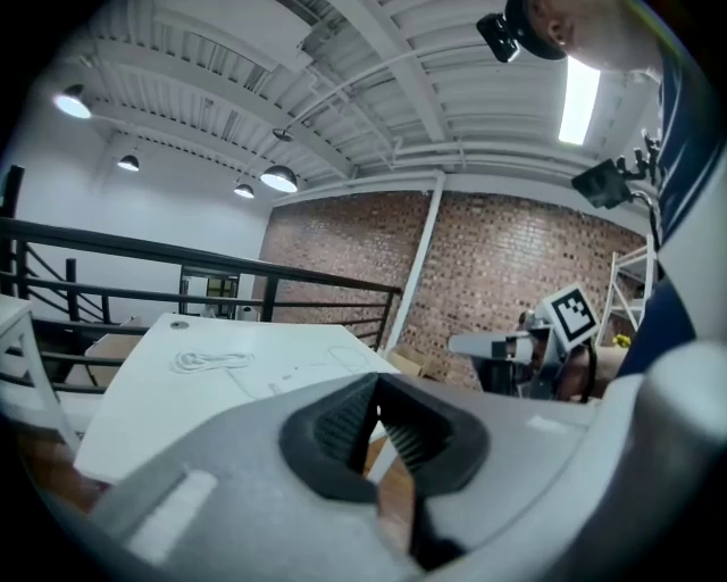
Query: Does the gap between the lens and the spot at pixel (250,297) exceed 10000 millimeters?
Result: No
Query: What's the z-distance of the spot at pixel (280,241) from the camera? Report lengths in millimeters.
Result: 4149 millimeters or so.
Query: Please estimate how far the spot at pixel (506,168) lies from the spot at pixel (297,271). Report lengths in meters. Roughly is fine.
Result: Somewhere around 2.47 meters.
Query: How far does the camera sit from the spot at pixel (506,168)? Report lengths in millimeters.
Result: I'd estimate 1453 millimeters.
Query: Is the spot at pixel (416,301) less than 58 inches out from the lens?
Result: No
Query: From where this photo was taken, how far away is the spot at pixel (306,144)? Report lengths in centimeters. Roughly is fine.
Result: Estimated at 195 centimeters.
